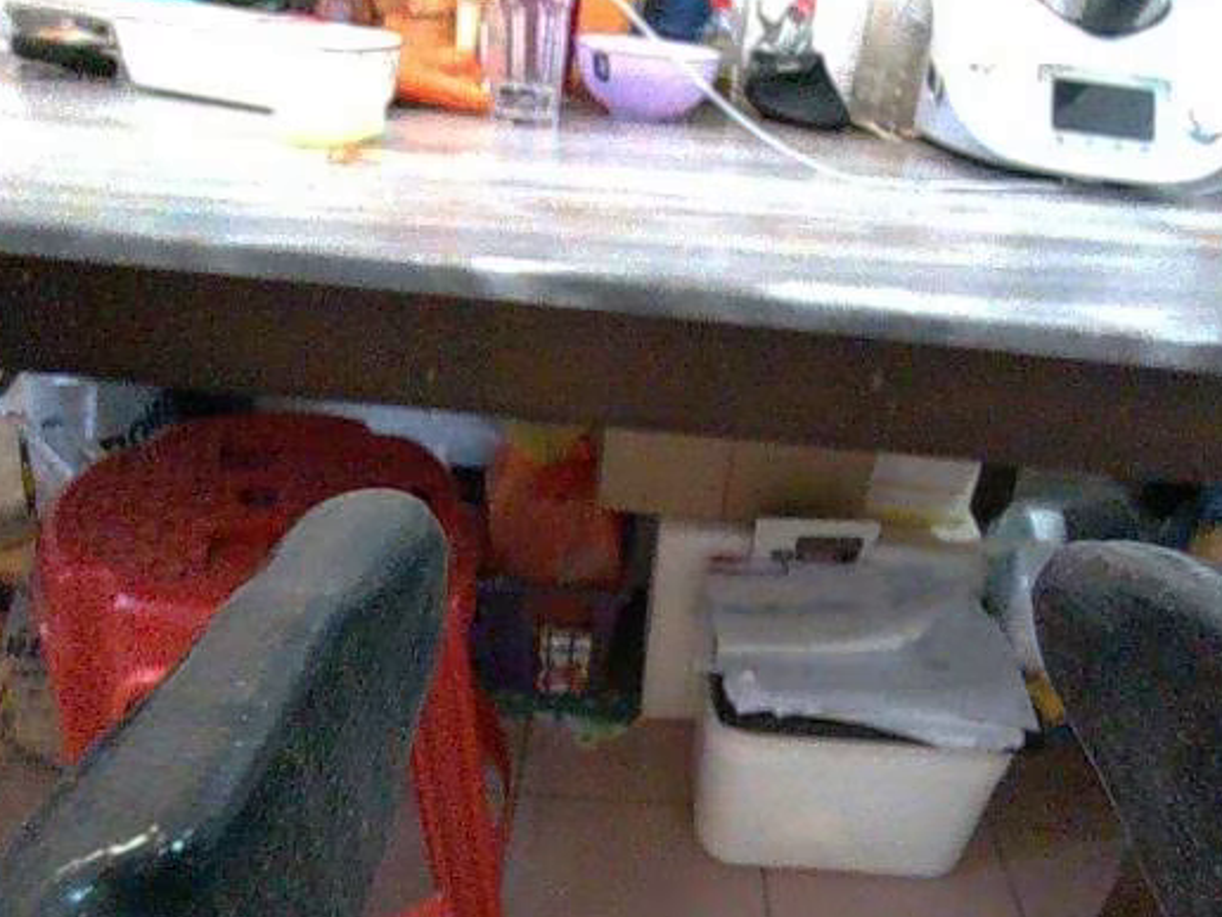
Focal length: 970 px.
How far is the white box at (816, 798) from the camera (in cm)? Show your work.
Real size ≈ 27.7 cm
Endpoints: (698, 780), (974, 824)
Size in pixels = √((974 - 698)² + (824 - 780)²) = 279 px
Depth = focal length × real size / size in pixels = 970 × 27.7 / 279 = 96.3 cm
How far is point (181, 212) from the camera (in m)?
0.438
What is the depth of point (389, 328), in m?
0.436
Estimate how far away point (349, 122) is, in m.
0.599
